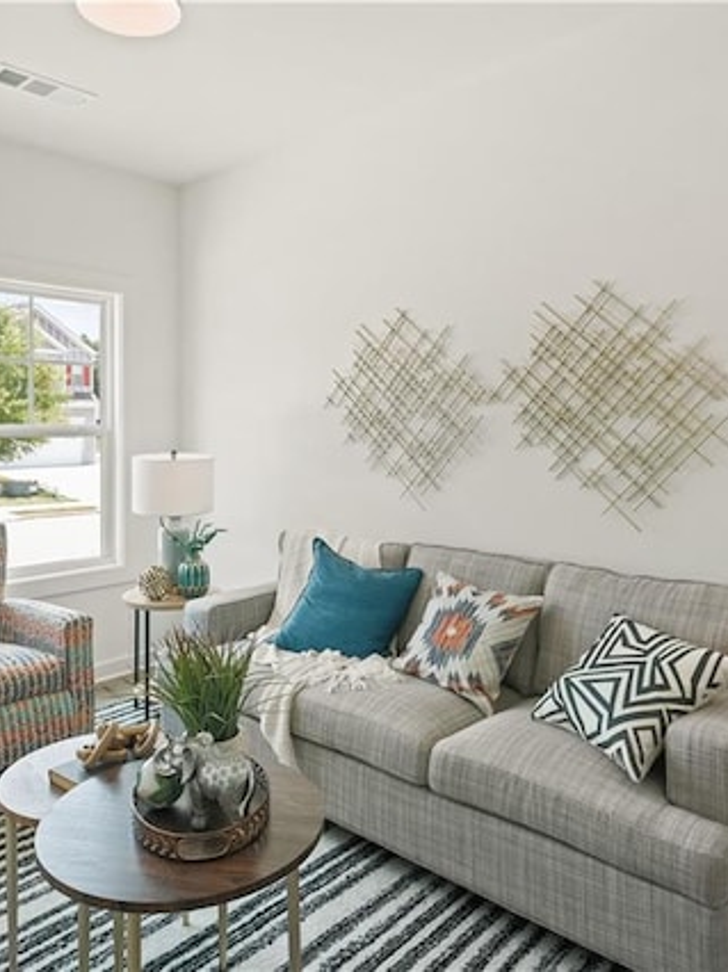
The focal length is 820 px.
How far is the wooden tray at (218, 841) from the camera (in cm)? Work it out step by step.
Edge pixels: (135, 834), (270, 799)
Actual size ≈ 27.9 cm
Apparent size = √((270 − 135)² + (834 − 799)²) = 139 px
Depth = focal length × actual size ÷ apparent size = 820 × 27.9 ÷ 139 = 164.6 cm
